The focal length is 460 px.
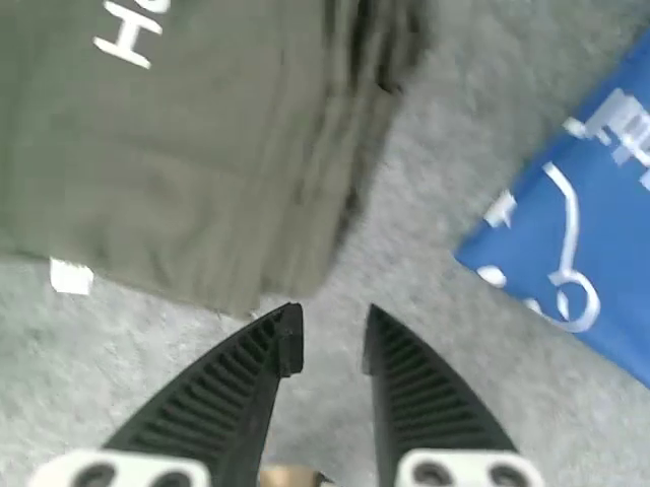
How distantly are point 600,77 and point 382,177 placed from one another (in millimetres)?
97

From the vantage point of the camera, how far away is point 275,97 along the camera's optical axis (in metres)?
0.192

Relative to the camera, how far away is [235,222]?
0.211 m

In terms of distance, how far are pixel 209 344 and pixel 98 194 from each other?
0.089m

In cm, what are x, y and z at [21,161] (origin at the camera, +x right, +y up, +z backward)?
(-13.5, 3.6, -19.8)

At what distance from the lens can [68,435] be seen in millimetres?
253

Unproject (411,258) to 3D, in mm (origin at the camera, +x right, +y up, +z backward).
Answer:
(36, -7, -216)

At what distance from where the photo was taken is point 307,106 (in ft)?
0.626

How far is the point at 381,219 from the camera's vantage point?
210 mm

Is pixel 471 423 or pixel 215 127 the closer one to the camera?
pixel 471 423

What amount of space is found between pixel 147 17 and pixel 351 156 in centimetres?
9.7

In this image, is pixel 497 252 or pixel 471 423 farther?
pixel 497 252

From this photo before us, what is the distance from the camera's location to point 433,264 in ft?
0.712

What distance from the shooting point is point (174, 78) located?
0.189 meters

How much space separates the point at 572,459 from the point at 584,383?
0.051 meters

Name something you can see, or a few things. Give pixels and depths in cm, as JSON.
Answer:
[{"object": "blue shirt", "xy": [579, 233], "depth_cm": 19.5}]

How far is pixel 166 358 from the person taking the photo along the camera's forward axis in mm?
236

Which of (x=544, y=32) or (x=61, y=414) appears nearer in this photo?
(x=544, y=32)
